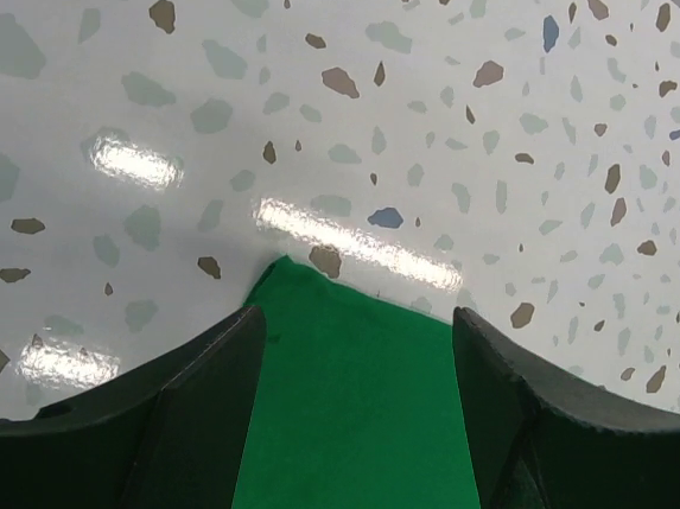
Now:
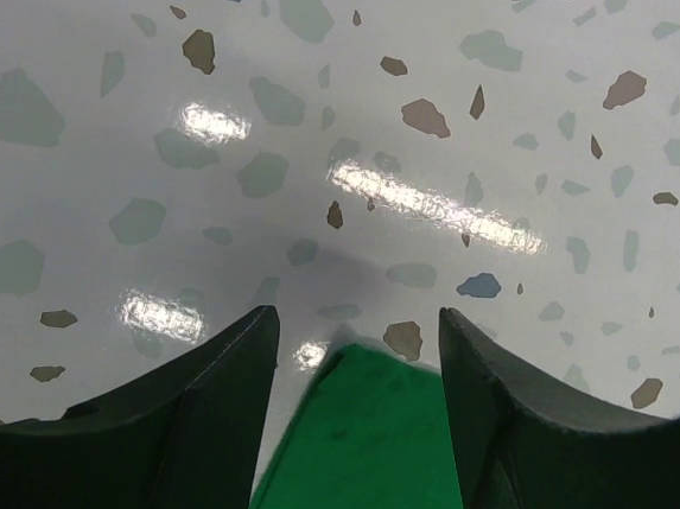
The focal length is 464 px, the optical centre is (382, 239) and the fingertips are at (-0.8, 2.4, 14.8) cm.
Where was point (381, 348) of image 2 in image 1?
[307, 265]
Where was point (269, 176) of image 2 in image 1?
[217, 117]
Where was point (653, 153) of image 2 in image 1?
[512, 123]
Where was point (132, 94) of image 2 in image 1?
[105, 43]
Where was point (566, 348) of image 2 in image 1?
[457, 273]
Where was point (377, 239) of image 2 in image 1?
[304, 174]
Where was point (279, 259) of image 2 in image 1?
[223, 185]
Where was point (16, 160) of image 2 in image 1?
[0, 87]
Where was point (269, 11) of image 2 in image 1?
out of view
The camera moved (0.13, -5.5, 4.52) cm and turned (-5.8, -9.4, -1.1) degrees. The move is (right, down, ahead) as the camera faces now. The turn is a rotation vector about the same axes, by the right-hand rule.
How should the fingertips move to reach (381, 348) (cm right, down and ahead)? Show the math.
Match in image 1: (307, 265)
Lens distortion: small
With the camera's turn undone = (307, 265) rotated by (5.8, 9.4, 1.1) degrees = (384, 217)
Parallax in y = 217 - 348 = -131 px
Pixels from centre = 217 - 239 = -22 px
Depth = (focal length * move down - pixels from centre * move ahead) / parallax = (464 * (-5.5) - (-22) * 4.52) / (-131) = (-2552 - (-99.44)) / (-131) = -2452.56 / (-131) = 18.7 cm
Right of the camera = (x - centre x) * depth / focal length = (381 - 382) * 18.7 / 464 = 0.0 cm
Down from the camera = (y - centre y) * depth / focal length = (348 - 239) * 18.7 / 464 = 4.4 cm
From the fingertips = (right, down, depth) - fingertips = (0.0, 4.4, 18.7) - (-0.8, 2.4, 14.8) = (0.8, 2.0, 3.9) cm
Between the fingers? no
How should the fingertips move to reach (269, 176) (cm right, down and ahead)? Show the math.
Match in image 1: (217, 117)
Lens distortion: small
With the camera's turn undone = (217, 117) rotated by (5.8, 9.4, 1.1) degrees = (298, 69)
Parallax in y = 69 - 176 = -107 px
Pixels from centre = 69 - 239 = -170 px
Depth = (focal length * move down - pixels from centre * move ahead) / parallax = (464 * (-5.5) - (-170) * 4.52) / (-107) = (-2552 - (-768.4)) / (-107) = -1783.6 / (-107) = 16.7 cm
Right of the camera = (x - centre x) * depth / focal length = (269 - 382) * 16.7 / 464 = -4.1 cm
Down from the camera = (y - centre y) * depth / focal length = (176 - 239) * 16.7 / 464 = -2.3 cm
From the fingertips = (right, down, depth) - fingertips = (-4.1, -2.3, 16.7) - (-0.8, 2.4, 14.8) = (-3.3, -4.7, 1.9) cm
Between the fingers? no
